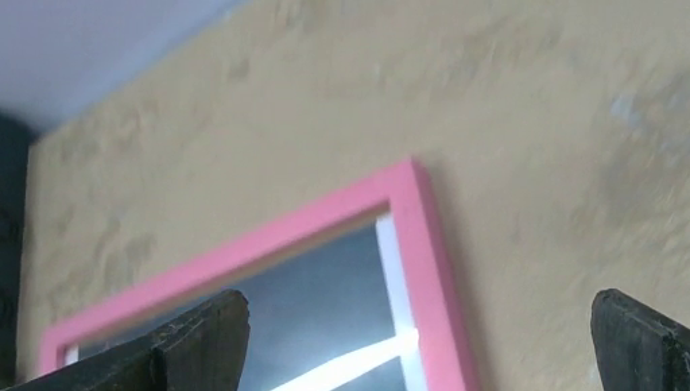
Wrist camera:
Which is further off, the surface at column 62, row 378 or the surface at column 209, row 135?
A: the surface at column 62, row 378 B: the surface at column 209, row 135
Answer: B
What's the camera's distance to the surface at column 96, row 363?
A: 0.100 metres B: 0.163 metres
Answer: A
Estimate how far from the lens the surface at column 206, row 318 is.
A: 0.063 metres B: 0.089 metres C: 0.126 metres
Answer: C
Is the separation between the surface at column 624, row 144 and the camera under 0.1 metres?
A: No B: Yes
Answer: A
